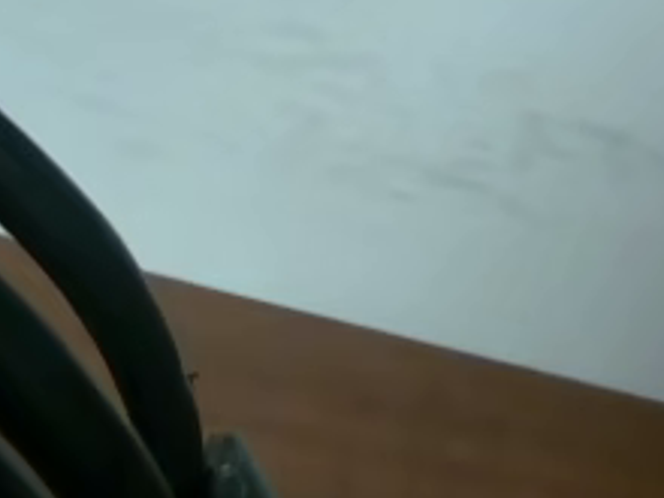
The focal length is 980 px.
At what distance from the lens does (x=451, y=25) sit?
558mm

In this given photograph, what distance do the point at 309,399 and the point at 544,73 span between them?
0.24 meters

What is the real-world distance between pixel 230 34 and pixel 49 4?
10.9 centimetres

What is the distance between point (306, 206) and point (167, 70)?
0.422 feet

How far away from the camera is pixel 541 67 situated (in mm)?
574

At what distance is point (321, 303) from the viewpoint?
689 millimetres

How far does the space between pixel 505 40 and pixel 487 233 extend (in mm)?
137

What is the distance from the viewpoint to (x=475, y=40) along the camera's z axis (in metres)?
0.56

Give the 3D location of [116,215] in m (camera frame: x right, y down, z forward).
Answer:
(-0.145, -0.022, 0.646)

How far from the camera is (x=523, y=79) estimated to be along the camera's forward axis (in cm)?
57.9

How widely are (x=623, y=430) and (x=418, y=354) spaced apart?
14.2 cm

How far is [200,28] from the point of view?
0.56m

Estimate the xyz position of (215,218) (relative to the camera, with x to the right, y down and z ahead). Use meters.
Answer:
(-0.078, -0.021, 0.646)

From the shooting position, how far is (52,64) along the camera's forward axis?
0.57 metres

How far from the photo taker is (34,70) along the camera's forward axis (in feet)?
1.89

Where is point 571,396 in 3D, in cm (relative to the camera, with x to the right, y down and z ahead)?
(15.9, 9.7, 71.3)

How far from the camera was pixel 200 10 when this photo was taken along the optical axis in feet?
1.81
